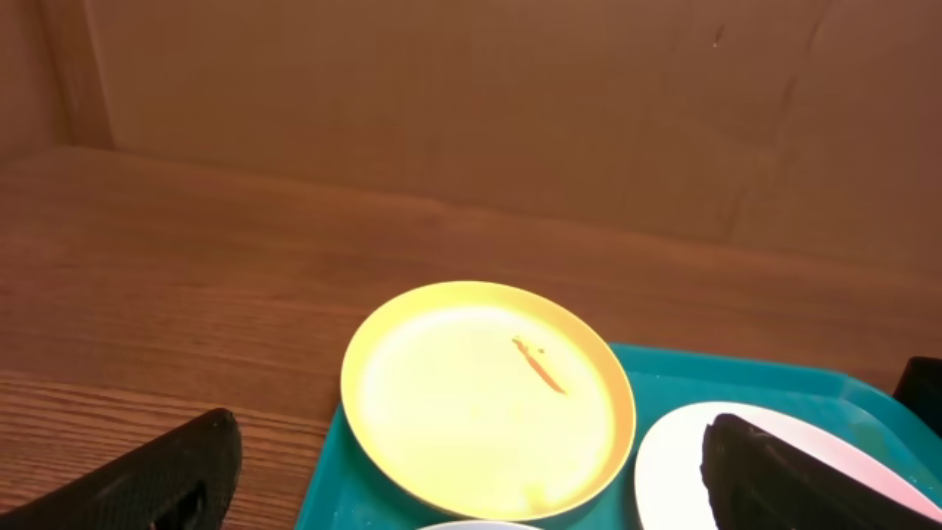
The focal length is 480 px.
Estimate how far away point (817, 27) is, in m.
0.505
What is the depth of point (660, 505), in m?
0.262
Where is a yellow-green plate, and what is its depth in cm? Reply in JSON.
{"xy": [486, 398], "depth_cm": 31.1}
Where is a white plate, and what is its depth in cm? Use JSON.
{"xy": [677, 471], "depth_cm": 28.3}
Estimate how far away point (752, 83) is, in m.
0.533
